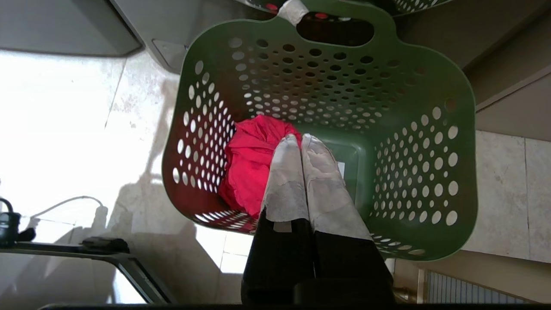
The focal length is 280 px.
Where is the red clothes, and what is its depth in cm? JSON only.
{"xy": [248, 167], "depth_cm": 55.0}
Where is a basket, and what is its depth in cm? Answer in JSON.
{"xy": [323, 82], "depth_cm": 47.7}
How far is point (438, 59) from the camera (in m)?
0.372
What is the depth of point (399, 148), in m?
0.523
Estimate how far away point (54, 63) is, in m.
0.690
